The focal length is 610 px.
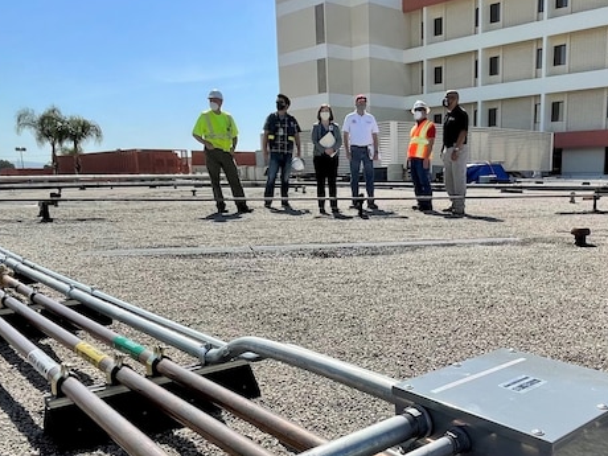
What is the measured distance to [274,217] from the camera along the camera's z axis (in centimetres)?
985

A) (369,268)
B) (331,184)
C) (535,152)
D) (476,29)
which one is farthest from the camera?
(476,29)

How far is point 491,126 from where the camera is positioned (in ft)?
124

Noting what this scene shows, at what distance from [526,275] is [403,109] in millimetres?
38874

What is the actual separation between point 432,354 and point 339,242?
397 centimetres

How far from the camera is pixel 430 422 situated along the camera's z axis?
1.19m

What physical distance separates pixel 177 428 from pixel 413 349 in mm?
1193

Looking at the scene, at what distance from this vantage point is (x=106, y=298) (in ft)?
9.56

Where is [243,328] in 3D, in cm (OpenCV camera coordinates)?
(-30, 56, 341)

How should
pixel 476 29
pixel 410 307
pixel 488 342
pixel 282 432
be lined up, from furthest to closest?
pixel 476 29 → pixel 410 307 → pixel 488 342 → pixel 282 432

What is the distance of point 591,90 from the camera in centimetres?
3249

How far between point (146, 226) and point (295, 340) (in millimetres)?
6204

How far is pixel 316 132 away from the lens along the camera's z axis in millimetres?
10956

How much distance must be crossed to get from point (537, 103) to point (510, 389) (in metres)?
37.3

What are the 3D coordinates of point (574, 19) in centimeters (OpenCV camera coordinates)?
(1507, -1151, 3241)

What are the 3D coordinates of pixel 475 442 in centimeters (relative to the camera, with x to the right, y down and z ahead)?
(34, 42, 112)

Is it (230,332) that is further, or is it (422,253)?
(422,253)

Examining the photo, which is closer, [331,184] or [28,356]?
[28,356]

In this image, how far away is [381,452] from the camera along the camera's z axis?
1238 mm

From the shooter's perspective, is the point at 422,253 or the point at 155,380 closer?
the point at 155,380

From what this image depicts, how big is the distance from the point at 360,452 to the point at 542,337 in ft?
7.08

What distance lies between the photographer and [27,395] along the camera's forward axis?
2544 millimetres

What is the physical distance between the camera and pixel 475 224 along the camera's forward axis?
852cm
